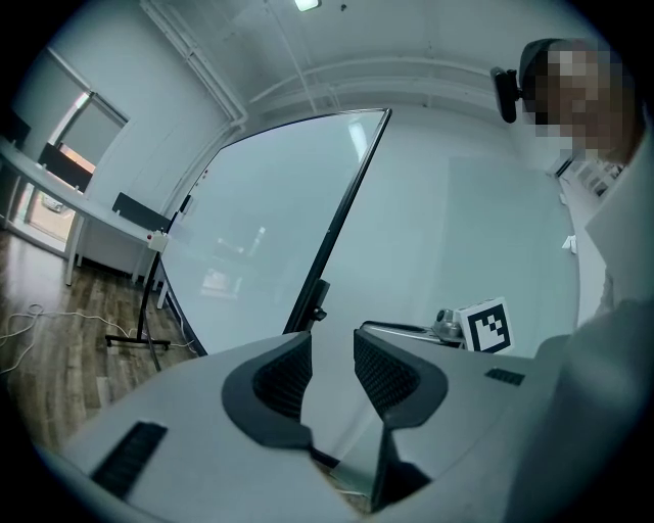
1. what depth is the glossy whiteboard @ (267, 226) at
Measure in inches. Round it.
around 14 in
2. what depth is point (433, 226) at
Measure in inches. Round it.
around 29 in
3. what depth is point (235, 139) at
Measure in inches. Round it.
around 73 in
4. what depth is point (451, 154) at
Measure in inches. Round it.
around 32 in
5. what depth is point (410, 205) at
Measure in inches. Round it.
around 32 in
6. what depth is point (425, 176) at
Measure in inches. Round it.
around 33 in
